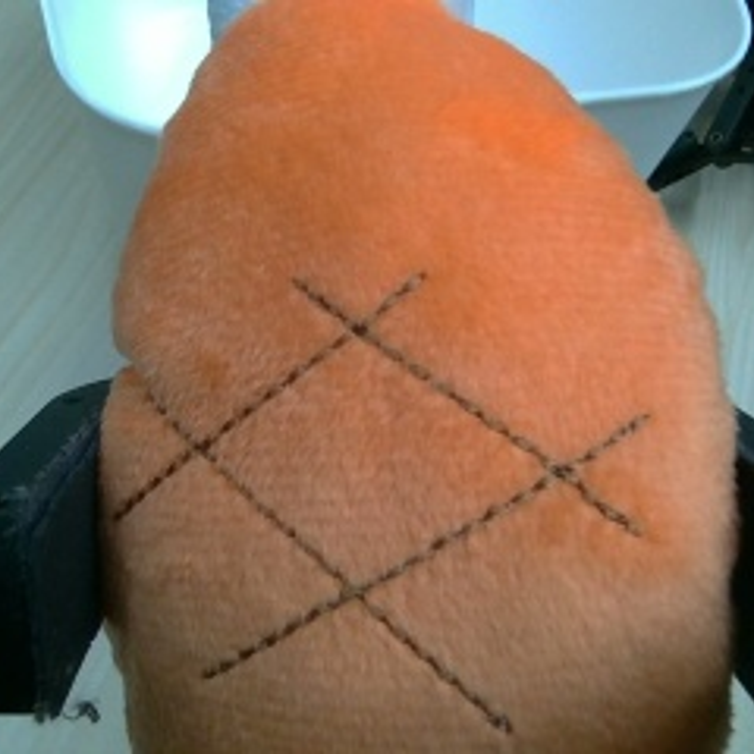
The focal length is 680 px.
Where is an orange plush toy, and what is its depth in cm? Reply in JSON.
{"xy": [419, 523], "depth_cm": 6.3}
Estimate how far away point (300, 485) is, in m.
0.065
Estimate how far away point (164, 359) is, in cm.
7.0
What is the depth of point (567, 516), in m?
0.061
